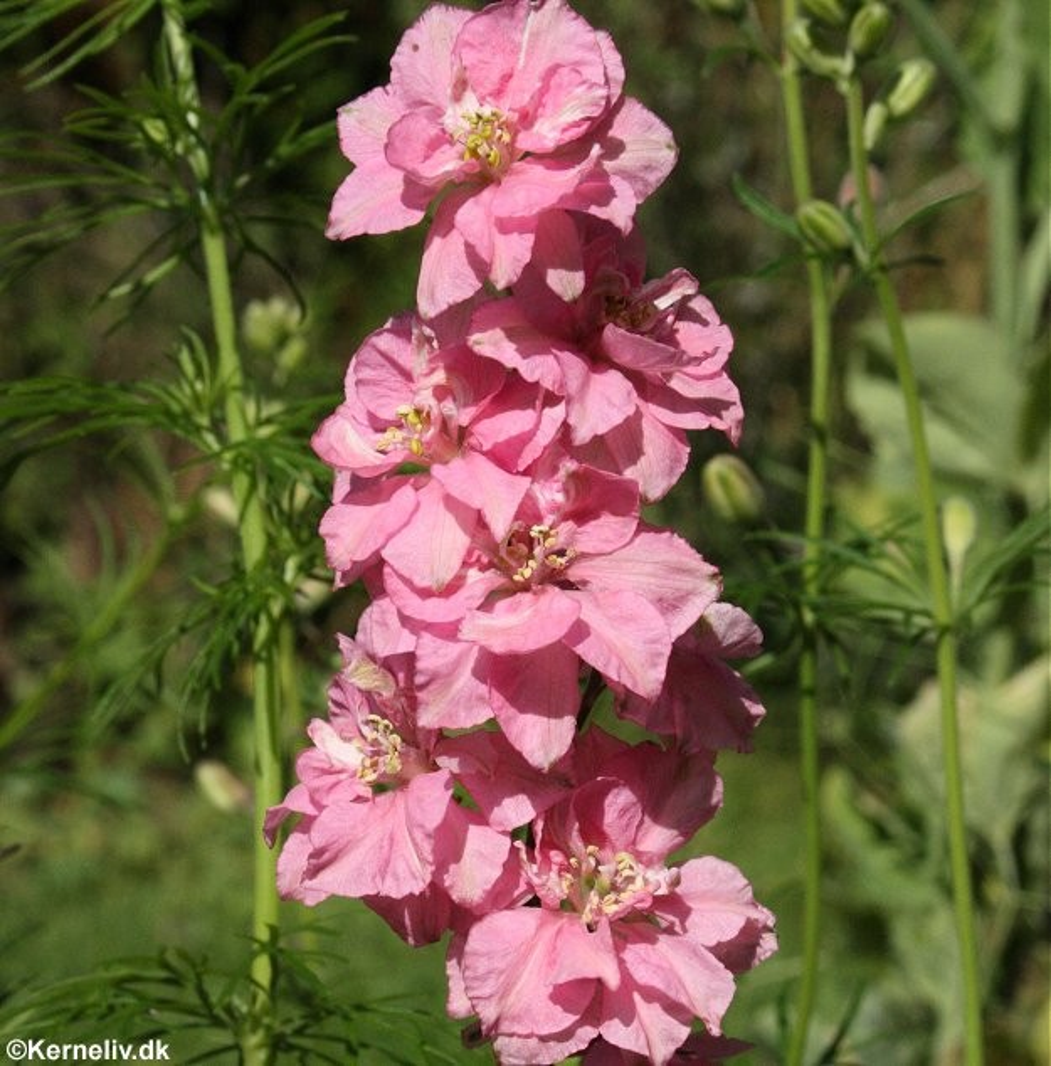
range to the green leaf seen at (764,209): 36.9cm
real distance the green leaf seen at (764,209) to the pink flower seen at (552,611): 11.5cm
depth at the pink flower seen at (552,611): 27.5cm
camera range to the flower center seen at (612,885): 28.7cm
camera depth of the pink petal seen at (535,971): 27.9cm
